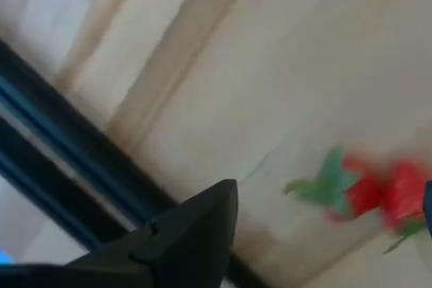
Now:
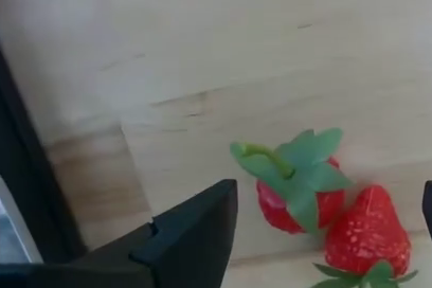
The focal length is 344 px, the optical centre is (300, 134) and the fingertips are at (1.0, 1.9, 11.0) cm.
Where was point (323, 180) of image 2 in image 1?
[346, 179]
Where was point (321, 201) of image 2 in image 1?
[353, 194]
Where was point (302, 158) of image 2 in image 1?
[328, 171]
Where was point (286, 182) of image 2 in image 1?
[325, 193]
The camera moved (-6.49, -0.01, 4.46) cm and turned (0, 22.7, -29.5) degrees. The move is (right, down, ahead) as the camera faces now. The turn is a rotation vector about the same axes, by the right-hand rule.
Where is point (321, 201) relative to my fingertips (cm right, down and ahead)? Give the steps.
In image 1: (353, 194)
Lens distortion: small
With the camera's turn undone = (353, 194) rotated by (0, -22.7, 29.5) degrees = (182, 180)
Parallax in x = 182 − 321 = -139 px
Pixels from centre = 182 − 300 = -118 px
Depth = (focal length × move right − pixels from centre × move ahead) ÷ parallax = (344 × (-6.49) − (-118) × 4.46) ÷ (-139) = (-2232.56 − (-526.28)) ÷ (-139) = -1706.28 ÷ (-139) = 12.3 cm
Right of the camera = (x − centre x) × depth ÷ focal length = (321 − 300) × 12.3 ÷ 344 = 0.8 cm
Down from the camera = (y − centre y) × depth ÷ focal length = (201 − 134) × 12.3 ÷ 344 = 2.4 cm
Offset = (right, down, depth) − fingertips = (0.8, 2.4, 12.3) − (1.0, 1.9, 11.0) = (-0.2, 0.5, 1.3) cm
Between the fingers? maybe
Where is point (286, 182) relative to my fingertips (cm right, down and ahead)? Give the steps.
In image 1: (325, 193)
Lens distortion: small
With the camera's turn undone = (325, 193) rotated by (0, -22.7, 29.5) degrees = (155, 166)
Parallax in x = 155 − 286 = -131 px
Pixels from centre = 155 − 300 = -145 px
Depth = (focal length × move right − pixels from centre × move ahead) ÷ parallax = (344 × (-6.49) − (-145) × 4.46) ÷ (-131) = (-2232.56 − (-646.7)) ÷ (-131) = -1585.86 ÷ (-131) = 12.1 cm
Right of the camera = (x − centre x) × depth ÷ focal length = (286 − 300) × 12.1 ÷ 344 = -0.5 cm
Down from the camera = (y − centre y) × depth ÷ focal length = (182 − 134) × 12.1 ÷ 344 = 1.7 cm
Offset = (right, down, depth) − fingertips = (-0.5, 1.7, 12.1) − (1.0, 1.9, 11.0) = (-1.5, -0.2, 1.1) cm
Between the fingers? maybe
